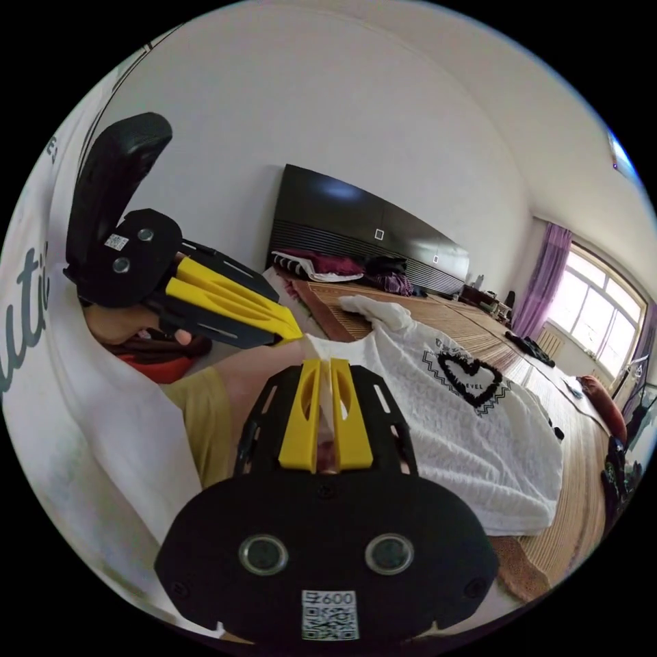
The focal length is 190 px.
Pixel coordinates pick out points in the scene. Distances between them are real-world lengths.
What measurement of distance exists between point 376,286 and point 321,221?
2.842 feet

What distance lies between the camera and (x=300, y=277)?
132.0 centimetres

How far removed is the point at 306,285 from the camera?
1.142m

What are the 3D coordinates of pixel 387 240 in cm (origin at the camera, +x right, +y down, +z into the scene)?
(71.2, -116.6, 212.4)

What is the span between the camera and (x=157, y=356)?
1.170 metres

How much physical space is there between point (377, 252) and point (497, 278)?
418.1cm

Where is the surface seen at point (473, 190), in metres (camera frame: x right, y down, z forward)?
(2.460, -2.481, 2.157)

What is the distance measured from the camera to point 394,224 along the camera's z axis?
204.5cm

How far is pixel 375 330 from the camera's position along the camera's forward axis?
78.3 centimetres

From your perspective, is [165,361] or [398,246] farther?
[398,246]

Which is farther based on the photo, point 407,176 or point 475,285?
point 475,285

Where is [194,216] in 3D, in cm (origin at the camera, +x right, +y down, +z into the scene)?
(-127.2, -113.5, 135.9)

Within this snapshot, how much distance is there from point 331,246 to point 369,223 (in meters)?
0.532

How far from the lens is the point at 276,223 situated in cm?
161.8

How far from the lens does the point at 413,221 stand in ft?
6.934

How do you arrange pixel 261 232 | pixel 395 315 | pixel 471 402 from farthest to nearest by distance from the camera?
pixel 261 232 → pixel 395 315 → pixel 471 402

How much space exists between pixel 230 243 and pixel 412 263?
7.408 feet

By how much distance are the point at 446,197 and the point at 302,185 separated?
2.157 metres

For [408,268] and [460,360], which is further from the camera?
[408,268]

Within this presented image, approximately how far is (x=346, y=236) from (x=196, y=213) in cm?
155.3

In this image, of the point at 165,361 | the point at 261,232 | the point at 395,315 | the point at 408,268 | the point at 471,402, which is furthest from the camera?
the point at 408,268

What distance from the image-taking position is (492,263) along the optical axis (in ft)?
11.118

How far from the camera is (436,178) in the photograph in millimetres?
1897
